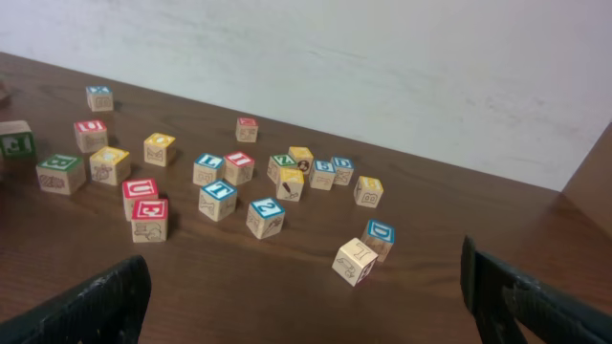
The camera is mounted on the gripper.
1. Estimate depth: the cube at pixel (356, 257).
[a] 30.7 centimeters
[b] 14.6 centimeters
a
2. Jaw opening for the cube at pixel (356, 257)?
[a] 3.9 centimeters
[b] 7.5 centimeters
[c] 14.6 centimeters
a
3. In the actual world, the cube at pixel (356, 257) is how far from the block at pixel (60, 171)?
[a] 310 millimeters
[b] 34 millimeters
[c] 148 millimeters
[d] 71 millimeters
a
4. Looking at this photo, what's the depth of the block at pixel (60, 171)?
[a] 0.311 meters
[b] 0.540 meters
a
